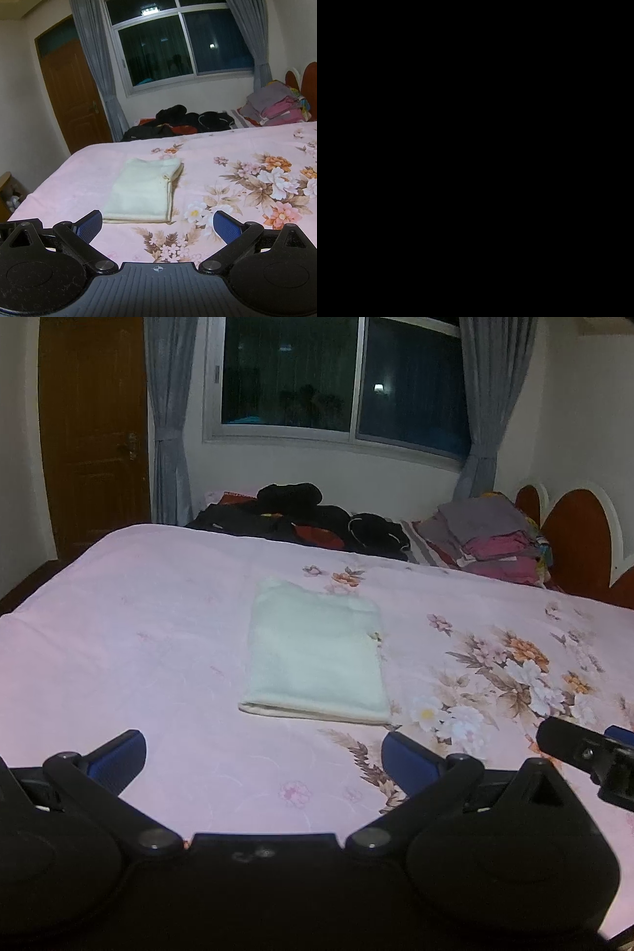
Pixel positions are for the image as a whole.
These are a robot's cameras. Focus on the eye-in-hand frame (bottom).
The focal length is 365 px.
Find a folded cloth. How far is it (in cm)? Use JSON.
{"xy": [316, 654], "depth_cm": 46.3}
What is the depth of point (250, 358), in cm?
166.4
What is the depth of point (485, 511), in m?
1.636
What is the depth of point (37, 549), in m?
2.300
